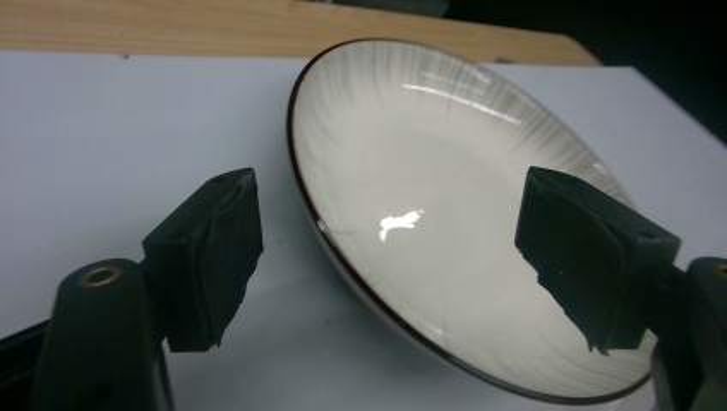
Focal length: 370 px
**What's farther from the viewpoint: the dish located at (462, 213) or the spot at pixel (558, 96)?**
spot at pixel (558, 96)

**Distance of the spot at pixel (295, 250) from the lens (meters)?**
0.140

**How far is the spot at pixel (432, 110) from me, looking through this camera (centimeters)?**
21.9

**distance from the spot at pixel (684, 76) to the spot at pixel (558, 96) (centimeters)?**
61.6

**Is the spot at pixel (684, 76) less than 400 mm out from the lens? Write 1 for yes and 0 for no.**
0

